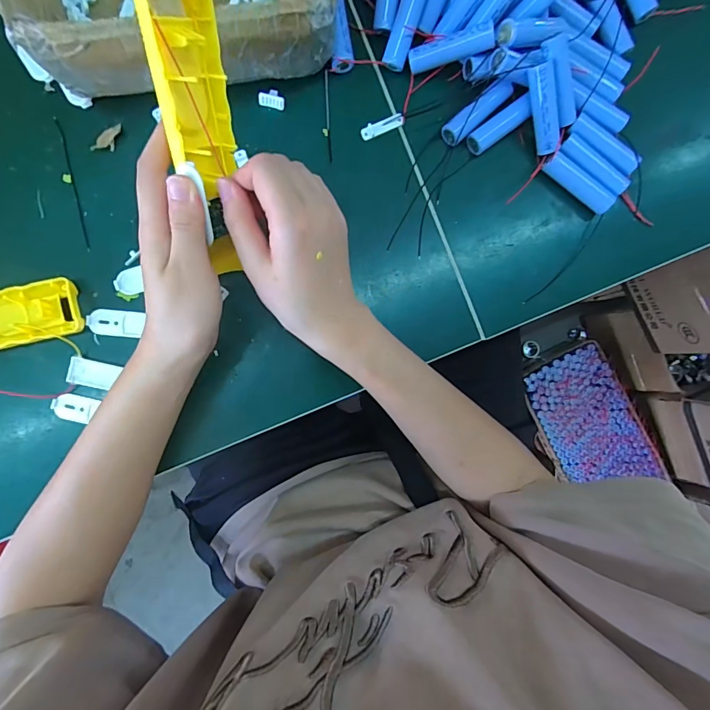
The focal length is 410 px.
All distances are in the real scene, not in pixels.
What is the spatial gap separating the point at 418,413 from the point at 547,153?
240 millimetres

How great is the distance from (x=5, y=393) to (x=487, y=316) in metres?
0.40

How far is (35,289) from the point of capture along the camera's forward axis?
1.022ft

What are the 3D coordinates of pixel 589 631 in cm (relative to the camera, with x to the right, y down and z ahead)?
(10.9, 12.9, 19.1)

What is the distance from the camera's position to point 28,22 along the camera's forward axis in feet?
0.81

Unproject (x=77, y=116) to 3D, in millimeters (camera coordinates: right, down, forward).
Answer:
(-218, -188, 324)

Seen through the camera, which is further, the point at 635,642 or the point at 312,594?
the point at 312,594

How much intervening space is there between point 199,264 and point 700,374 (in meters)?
1.09

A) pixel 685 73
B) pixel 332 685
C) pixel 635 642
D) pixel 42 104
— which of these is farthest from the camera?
pixel 685 73

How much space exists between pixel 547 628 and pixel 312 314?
0.21 m

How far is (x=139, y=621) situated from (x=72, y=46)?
1186 millimetres

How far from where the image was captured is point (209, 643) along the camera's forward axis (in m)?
0.29

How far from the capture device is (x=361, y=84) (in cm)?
34.0

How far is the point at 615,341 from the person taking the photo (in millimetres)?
1006

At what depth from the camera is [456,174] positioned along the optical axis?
1.146ft

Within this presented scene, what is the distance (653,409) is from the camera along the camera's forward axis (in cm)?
99.8

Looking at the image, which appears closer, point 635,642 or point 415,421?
point 635,642

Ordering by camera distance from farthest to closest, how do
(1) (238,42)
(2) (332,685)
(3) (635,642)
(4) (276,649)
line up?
(1) (238,42) → (4) (276,649) → (2) (332,685) → (3) (635,642)

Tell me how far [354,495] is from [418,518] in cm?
8.7

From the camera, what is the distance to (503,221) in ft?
1.16

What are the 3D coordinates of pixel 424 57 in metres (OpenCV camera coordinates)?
(0.055, -0.237, 0.328)

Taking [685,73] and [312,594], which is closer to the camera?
[312,594]

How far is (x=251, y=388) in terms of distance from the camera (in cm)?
34.0
